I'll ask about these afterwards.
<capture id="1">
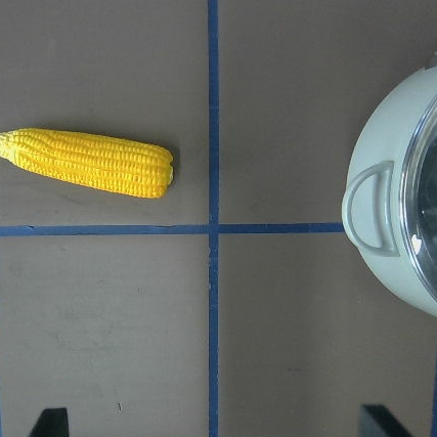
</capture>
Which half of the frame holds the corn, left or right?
Left
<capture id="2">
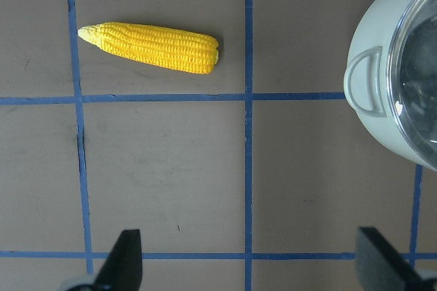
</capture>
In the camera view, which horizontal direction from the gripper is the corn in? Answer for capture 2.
Left
